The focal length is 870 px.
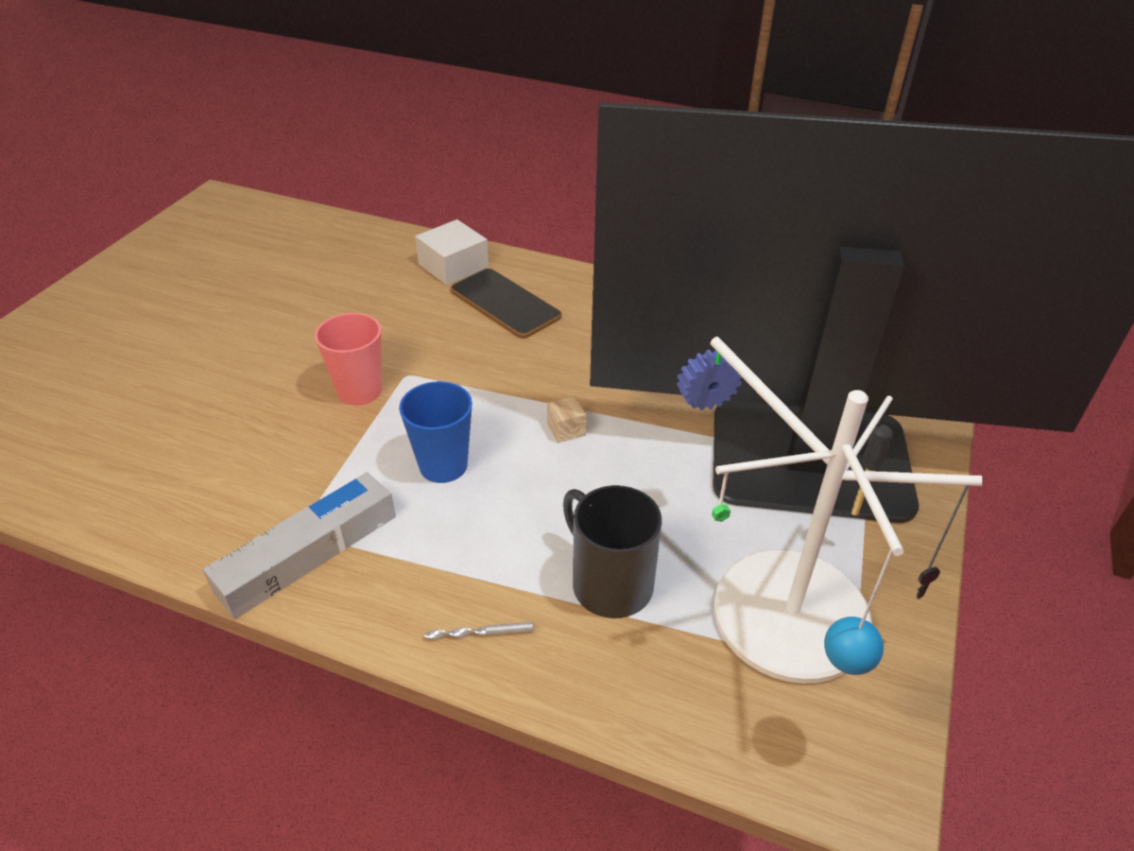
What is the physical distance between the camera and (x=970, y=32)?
3.179 meters

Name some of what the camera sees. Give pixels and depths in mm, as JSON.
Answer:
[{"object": "key", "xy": [926, 580], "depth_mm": 745}, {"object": "phone", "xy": [506, 303], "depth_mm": 1208}]

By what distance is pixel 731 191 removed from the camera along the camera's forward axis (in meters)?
0.786

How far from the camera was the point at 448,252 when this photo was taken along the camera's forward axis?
122.8 cm

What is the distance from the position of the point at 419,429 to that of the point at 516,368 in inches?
9.71

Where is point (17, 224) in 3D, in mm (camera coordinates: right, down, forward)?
(-1894, -692, 3001)

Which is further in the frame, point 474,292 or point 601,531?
point 474,292

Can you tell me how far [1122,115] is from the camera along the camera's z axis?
3.154m

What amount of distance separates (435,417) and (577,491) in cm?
22.0

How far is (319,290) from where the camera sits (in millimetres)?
1242

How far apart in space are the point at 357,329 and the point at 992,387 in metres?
0.713

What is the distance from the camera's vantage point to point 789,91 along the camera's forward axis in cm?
250.6

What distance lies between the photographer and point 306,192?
3.183 metres

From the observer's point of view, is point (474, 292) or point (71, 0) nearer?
point (474, 292)

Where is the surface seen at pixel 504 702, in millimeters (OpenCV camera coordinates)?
(-56, 245, 771)

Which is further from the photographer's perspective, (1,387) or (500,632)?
(1,387)

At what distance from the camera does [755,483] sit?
95.5 cm

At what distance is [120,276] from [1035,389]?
1200 mm
